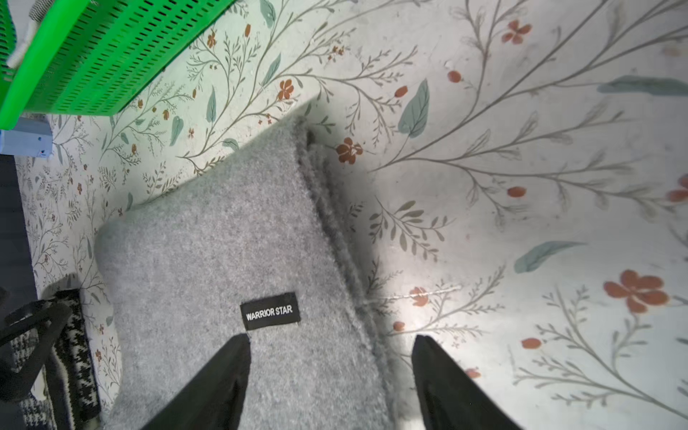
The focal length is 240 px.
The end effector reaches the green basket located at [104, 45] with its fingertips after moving 21 cm left, 12 cm up and 19 cm forward.
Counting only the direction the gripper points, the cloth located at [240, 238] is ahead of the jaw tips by 8 cm.
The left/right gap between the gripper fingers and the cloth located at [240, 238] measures 7 cm left.
